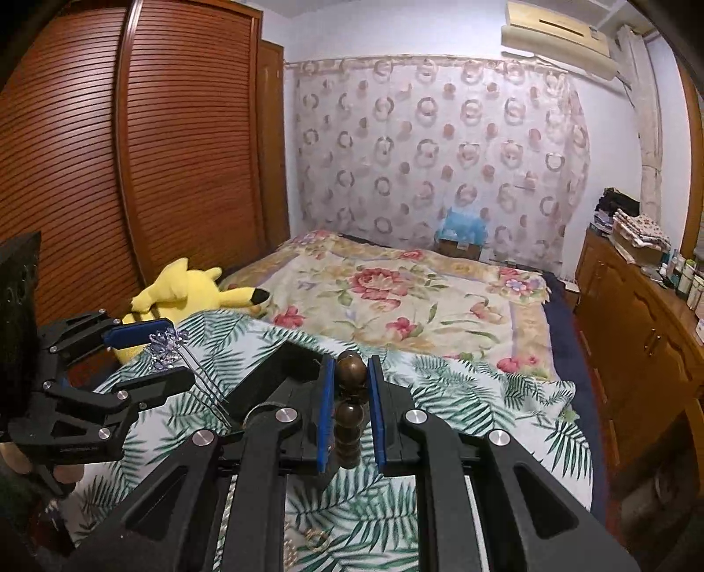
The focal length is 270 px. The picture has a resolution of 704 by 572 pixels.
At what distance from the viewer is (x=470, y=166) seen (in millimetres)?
1626

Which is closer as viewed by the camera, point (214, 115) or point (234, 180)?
point (214, 115)

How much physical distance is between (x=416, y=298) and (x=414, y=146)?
130.3cm

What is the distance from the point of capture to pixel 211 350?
0.39 metres

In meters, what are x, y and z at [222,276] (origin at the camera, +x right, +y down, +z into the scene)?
(-0.546, -0.089, 1.071)

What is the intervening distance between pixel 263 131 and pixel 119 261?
93.8 centimetres

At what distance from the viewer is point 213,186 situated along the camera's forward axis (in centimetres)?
101.3

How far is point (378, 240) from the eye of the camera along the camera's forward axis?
2.19m

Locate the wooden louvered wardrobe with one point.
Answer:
(131, 167)

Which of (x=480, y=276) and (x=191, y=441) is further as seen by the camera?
(x=480, y=276)

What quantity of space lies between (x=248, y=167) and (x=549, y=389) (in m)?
1.50

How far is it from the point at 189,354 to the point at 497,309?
3.362 feet

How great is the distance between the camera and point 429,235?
1986mm

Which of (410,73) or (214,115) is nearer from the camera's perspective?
(214,115)

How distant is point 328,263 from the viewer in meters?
1.32

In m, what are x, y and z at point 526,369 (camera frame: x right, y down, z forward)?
(0.531, 0.219, 0.671)

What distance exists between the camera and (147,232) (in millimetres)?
775

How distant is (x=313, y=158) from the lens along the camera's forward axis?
204.8 cm
